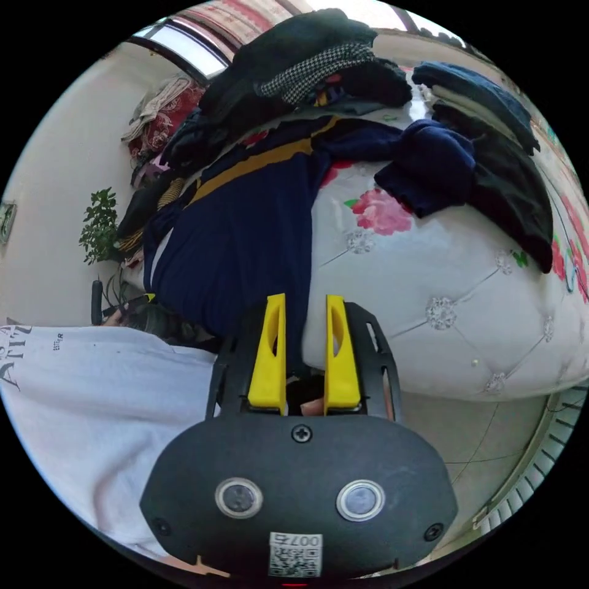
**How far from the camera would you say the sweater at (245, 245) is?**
About 27.0 cm.

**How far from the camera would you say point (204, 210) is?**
About 37.4 cm.

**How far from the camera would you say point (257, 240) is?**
About 26.0 cm.

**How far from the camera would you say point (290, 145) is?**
About 30.2 cm.

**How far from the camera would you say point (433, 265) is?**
About 15.1 cm.

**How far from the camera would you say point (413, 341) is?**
About 14.8 cm.

